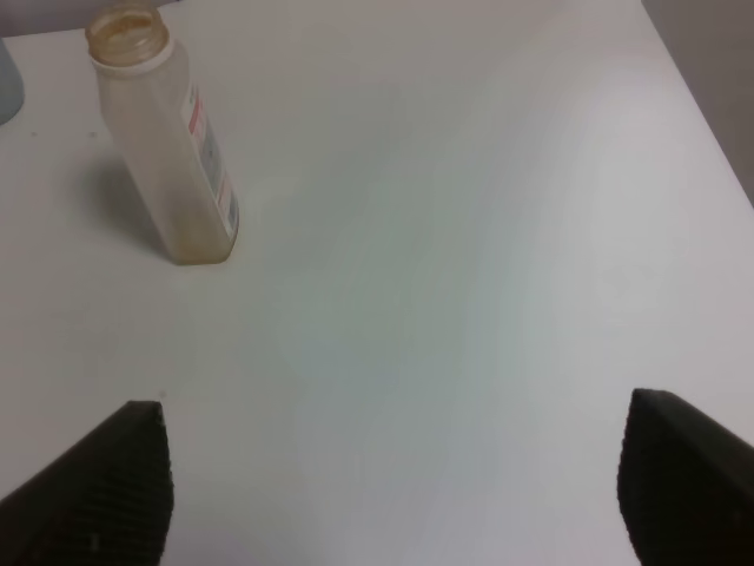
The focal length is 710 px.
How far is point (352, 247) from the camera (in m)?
0.415
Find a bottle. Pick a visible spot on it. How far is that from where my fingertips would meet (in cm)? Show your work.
Where the fingertips would meet: at (402, 469), depth ≈ 12.0 cm
Bottle: at (150, 99), depth ≈ 32.0 cm
Ahead = object depth - fingertip depth = 32.0 - 12.0 = 20.0 cm
Right of the fingertips ≈ -10.5 cm
Down from the fingertips ≈ -11.5 cm
Total distance = sqrt(ahead^2 + right^2 + down^2) = sqrt(20.0^2 + (-10.5)^2 + (-11.5)^2) = 25.3 cm
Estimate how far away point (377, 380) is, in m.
0.361
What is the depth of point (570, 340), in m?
0.369
